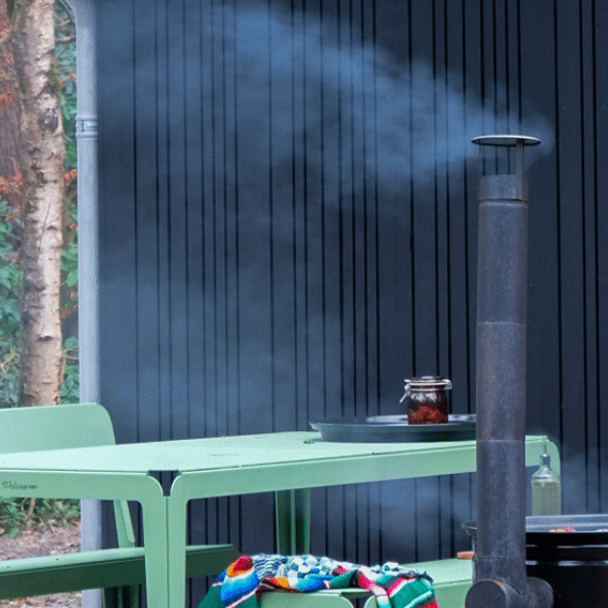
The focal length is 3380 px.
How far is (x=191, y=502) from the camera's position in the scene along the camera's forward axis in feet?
41.7

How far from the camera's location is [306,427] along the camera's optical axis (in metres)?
12.2

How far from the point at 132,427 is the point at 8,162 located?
1351 cm

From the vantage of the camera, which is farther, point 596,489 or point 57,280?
point 57,280

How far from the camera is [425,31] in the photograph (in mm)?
11820

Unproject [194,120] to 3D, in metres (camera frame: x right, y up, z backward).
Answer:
(-0.41, 0.68, -12.63)

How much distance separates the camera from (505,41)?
1155 cm

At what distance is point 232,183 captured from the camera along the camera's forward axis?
41.0 ft

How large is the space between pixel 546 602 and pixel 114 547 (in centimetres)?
553

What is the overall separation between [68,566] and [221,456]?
112 cm

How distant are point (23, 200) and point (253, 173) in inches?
524

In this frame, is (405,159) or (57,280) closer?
(405,159)

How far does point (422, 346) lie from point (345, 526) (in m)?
0.74

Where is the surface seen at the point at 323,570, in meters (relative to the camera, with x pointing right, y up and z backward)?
(0.05, -0.72, -9.18)

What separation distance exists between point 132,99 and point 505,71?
74.9 inches

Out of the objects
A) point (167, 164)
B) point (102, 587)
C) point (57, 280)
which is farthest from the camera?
point (57, 280)

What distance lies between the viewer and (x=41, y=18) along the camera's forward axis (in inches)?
976

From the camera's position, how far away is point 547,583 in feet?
24.6

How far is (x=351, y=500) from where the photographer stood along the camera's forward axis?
39.5ft

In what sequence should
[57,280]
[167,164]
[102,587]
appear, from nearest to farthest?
[102,587] → [167,164] → [57,280]

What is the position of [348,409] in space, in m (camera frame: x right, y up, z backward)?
(0.16, -0.38, -12.09)

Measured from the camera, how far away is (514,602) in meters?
7.30
